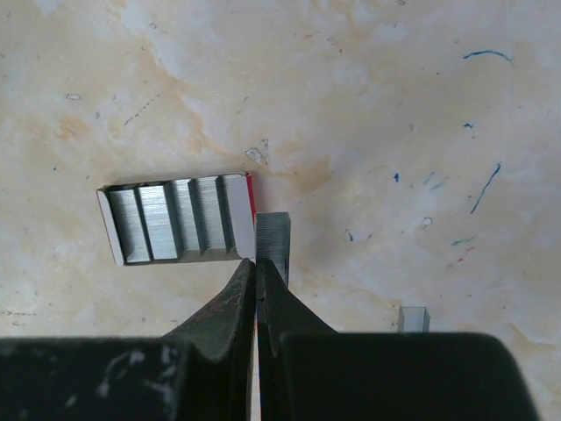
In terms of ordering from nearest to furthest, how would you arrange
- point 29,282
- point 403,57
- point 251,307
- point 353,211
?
point 251,307 < point 403,57 < point 353,211 < point 29,282

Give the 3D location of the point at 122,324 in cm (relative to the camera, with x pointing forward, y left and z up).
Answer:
(20.6, 8.8, -6.3)

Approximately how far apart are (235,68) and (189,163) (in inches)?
1.84

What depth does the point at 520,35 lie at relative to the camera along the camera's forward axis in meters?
0.148

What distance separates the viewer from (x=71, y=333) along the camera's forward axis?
21.0 centimetres

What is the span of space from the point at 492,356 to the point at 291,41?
14.6cm

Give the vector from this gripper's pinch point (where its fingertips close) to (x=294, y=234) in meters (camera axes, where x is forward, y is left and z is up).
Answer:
(0.033, -0.015, 0.010)

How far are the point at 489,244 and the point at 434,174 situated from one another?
4.3cm

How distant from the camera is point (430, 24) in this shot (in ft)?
0.489

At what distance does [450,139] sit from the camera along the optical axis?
163 millimetres

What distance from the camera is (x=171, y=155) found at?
173 millimetres

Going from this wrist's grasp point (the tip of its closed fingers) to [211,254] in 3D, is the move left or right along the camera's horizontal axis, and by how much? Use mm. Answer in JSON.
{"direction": "left", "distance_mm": 26}

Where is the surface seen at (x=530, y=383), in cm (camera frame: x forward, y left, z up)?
(20.0, -13.1, -9.1)

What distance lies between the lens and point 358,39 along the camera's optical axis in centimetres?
15.2

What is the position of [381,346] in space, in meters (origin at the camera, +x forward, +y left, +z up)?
(0.034, -0.009, -0.012)

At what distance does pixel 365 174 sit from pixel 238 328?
10.9 centimetres

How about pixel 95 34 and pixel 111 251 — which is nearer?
pixel 95 34

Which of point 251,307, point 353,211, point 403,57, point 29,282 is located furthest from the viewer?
point 29,282

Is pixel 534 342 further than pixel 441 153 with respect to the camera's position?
Yes

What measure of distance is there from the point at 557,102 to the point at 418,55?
60 mm

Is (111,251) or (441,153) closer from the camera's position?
(441,153)

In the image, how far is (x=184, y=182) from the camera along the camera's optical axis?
174mm

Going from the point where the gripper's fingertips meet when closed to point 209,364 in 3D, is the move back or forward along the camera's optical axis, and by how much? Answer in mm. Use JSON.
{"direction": "back", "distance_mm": 107}

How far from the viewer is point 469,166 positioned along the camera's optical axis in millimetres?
166

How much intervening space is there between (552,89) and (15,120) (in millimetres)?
234

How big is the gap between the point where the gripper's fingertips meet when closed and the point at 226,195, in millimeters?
43

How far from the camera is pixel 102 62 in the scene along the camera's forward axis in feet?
0.530
